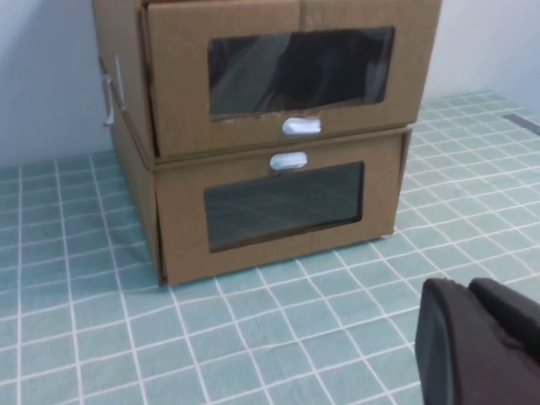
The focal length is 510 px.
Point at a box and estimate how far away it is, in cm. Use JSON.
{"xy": [220, 76], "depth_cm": 41.6}
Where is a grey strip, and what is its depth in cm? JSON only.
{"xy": [518, 120], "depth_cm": 90.6}
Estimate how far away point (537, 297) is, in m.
0.53
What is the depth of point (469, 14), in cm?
92.3
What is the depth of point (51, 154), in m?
0.73
